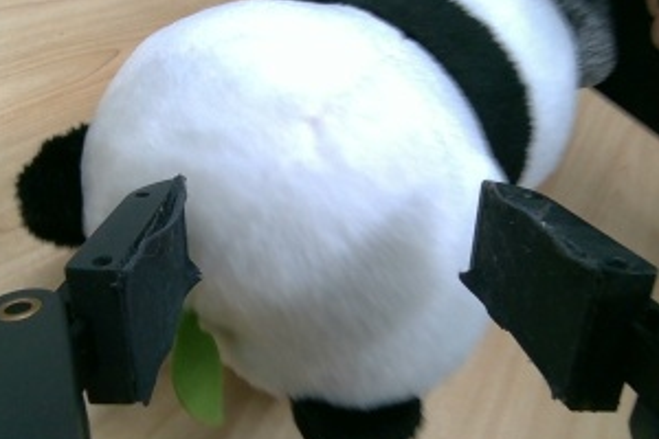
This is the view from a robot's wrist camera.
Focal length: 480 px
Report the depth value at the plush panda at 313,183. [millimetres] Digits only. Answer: 123
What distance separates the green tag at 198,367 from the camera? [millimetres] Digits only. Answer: 128
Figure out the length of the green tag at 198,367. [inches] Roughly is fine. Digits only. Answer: 1
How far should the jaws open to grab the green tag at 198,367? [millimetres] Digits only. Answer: 14
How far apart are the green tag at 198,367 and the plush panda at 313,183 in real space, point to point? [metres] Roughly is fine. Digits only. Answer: 0.06
